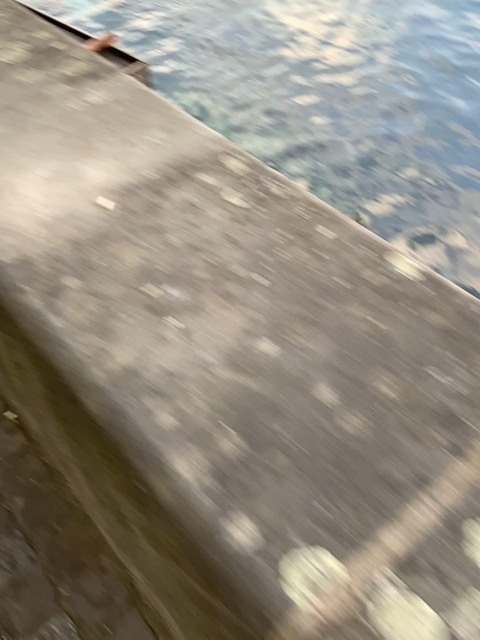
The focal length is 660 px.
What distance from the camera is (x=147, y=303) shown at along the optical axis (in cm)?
81

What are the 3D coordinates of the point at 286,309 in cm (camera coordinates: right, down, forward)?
(6, -1, 79)

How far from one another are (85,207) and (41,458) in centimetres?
73

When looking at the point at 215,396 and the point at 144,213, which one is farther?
the point at 144,213

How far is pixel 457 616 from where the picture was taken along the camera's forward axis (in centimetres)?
55

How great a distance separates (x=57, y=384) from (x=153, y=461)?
275 millimetres

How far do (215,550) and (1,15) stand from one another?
4.40ft

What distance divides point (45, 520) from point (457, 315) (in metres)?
0.98

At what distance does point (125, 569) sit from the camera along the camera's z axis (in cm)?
127

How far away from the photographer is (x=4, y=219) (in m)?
0.94

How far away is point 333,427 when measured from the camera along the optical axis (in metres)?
0.68

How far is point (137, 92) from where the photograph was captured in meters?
1.15

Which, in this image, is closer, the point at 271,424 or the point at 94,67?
the point at 271,424

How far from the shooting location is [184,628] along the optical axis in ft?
3.44

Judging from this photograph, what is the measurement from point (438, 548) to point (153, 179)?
25.7 inches

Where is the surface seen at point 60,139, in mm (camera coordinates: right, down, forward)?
(-296, -299, 1084)

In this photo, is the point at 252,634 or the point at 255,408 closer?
the point at 252,634

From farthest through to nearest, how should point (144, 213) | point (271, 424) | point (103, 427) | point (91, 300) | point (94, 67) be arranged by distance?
point (94, 67)
point (144, 213)
point (91, 300)
point (103, 427)
point (271, 424)

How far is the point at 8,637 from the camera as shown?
1.22 m

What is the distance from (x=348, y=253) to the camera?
0.85 m

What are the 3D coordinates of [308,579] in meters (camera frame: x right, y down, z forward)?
(0.06, 0.22, 0.58)

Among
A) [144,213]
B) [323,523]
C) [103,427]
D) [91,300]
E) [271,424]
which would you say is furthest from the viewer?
[144,213]

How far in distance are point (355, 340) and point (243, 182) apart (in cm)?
33
